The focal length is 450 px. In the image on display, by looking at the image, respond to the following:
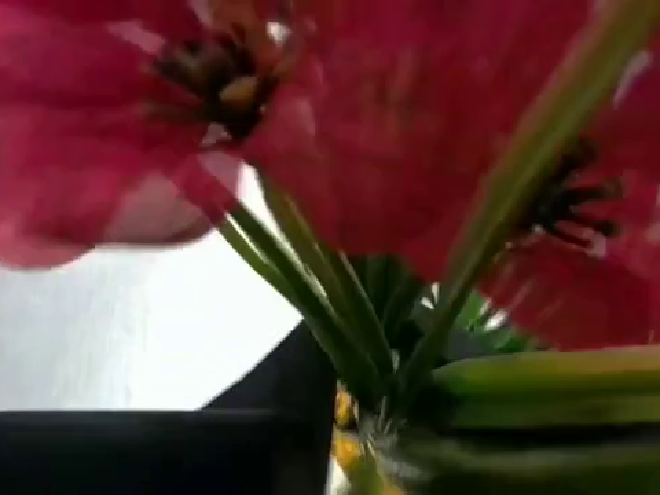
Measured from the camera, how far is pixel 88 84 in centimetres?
7.0

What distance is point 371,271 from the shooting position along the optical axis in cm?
8.3

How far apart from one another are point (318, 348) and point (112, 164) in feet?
0.148

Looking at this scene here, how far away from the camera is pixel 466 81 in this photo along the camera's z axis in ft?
0.210

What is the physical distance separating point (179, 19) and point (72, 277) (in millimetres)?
411

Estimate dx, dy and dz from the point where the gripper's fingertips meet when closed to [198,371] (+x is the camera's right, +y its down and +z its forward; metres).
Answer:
(-0.119, 0.084, 0.255)

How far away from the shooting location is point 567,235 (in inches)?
2.77

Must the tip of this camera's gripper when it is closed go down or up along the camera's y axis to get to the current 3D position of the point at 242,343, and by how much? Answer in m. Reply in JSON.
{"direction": "down", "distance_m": 0.061}

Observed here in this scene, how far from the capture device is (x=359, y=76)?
0.212 feet

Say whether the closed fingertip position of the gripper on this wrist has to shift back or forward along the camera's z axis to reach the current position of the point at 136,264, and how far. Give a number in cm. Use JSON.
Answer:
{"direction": "forward", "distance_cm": 30.1}

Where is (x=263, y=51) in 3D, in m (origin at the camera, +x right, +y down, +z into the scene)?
(-0.010, -0.030, 0.068)

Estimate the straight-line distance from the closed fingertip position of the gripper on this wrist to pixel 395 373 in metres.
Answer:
0.030

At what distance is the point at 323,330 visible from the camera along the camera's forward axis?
0.079m

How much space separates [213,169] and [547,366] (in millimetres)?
60

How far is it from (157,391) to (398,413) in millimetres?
336

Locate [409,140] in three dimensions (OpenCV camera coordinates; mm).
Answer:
(12, -16, 66)

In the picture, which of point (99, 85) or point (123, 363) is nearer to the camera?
point (99, 85)

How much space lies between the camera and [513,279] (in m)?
0.074

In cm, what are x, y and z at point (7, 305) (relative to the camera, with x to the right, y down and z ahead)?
(-29.6, 5.4, 40.8)

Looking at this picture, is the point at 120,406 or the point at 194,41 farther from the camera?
the point at 120,406

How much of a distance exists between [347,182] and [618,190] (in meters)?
0.042

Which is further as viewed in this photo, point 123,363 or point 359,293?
point 123,363

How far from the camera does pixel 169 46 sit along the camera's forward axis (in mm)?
69

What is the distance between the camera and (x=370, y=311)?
0.081 meters

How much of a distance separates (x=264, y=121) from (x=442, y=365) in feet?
0.161
